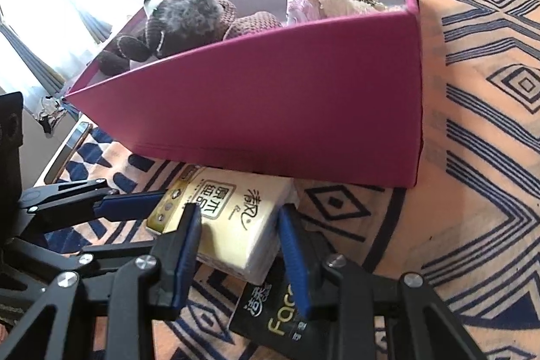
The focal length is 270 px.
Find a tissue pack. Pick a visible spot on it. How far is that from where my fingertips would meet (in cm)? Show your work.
Where the fingertips would meet: pixel (239, 218), depth ~ 12.9 cm
Tissue pack: pixel (236, 219), depth ~ 12.4 cm
Ahead = object depth - fingertip depth = 12.4 - 12.9 = -0.5 cm
Right of the fingertips ~ -0.2 cm
Down from the fingertips ~ -0.1 cm
Total distance = sqrt(ahead**2 + right**2 + down**2) = sqrt((-0.5)**2 + (-0.2)**2 + (-0.1)**2) = 0.5 cm
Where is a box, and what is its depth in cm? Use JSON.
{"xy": [292, 106], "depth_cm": 10.8}
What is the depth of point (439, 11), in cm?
17.6
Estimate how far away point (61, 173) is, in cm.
39.4
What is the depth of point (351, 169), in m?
0.132
